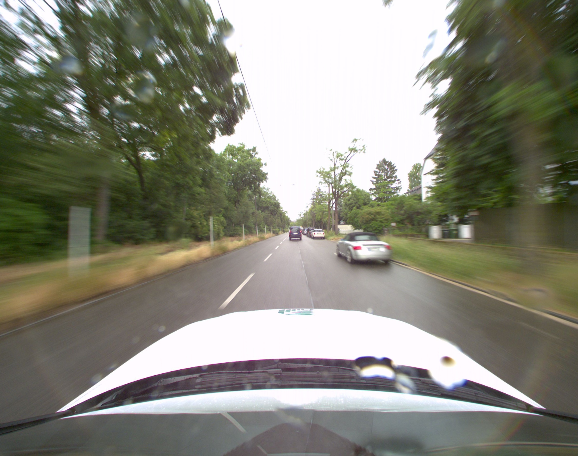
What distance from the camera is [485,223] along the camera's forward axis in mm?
10119

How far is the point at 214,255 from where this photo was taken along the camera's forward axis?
13.1m

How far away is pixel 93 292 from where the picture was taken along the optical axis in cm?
533

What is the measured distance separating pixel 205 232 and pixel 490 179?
25.3m

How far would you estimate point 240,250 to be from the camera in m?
16.1

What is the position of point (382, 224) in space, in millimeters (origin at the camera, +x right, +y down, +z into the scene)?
(10723, -269, 25931)

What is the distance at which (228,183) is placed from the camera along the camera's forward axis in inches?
1741

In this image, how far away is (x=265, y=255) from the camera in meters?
12.4

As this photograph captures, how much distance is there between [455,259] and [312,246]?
11.4 m

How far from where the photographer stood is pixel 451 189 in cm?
1101

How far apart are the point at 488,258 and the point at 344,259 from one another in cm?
525

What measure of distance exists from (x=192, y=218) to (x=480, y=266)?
2571cm

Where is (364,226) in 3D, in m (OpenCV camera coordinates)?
(9.02, -0.03, 27.09)

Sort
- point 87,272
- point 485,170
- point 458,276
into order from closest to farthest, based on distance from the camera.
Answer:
point 87,272 < point 458,276 < point 485,170

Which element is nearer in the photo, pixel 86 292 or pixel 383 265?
pixel 86 292

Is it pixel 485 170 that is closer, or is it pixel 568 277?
pixel 568 277

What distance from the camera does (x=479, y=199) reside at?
448 inches

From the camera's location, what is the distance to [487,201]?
371 inches

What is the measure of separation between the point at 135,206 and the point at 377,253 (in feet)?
75.5

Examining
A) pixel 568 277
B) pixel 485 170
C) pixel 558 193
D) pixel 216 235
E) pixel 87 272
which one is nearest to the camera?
pixel 568 277

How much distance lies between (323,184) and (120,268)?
22.9 metres

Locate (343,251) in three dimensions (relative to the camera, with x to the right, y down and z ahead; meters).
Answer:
(2.49, 1.22, 10.72)

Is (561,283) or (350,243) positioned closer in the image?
(561,283)
